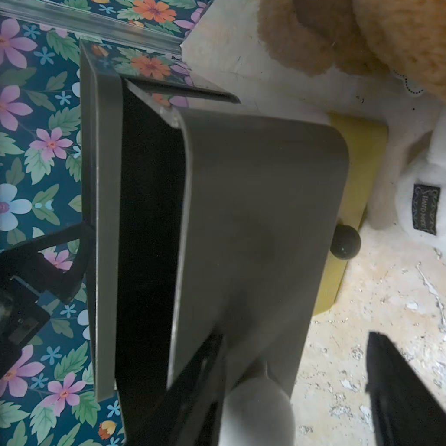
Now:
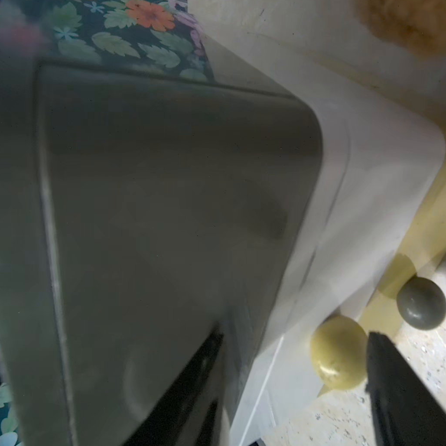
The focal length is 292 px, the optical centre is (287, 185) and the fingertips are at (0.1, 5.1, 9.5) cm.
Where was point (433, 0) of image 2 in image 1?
[300, 45]
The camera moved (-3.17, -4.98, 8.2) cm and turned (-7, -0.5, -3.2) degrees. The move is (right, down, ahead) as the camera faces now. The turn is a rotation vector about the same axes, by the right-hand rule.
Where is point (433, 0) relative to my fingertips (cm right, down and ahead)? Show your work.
Match in image 1: (300, 45)
Lens distortion: small
Without the rotation = (300, 45) rotated by (7, 0.5, 3.2) degrees = (313, -1)
Shift in x = 313 - 433 = -120 px
Pixels from centre = 313 - 287 = 26 px
Depth = (focal length * move right - pixels from centre * move ahead) / shift = (292 * (-3.17) - 26 * 8.2) / (-120) = (-925.64 - 213.2) / (-120) = -1138.84 / (-120) = 9.5 cm
Right of the camera: about 4.7 cm
Down from the camera: about -5.6 cm
From the fingertips = (right, down, depth) - fingertips = (4.7, -5.6, 9.5) - (0.1, 5.1, 9.5) = (4.6, -10.7, 0.0) cm
If I closed now, would that point be between the fingertips? no
